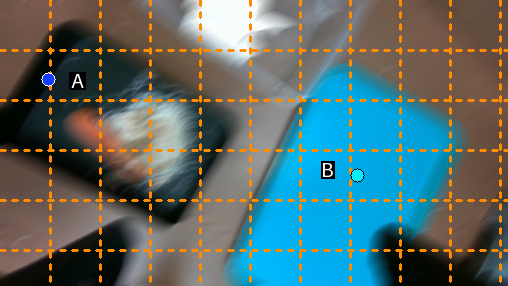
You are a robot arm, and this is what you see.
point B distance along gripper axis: 12.4 inches
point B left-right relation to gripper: right
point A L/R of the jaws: left
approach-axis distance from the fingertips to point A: 11.5 inches
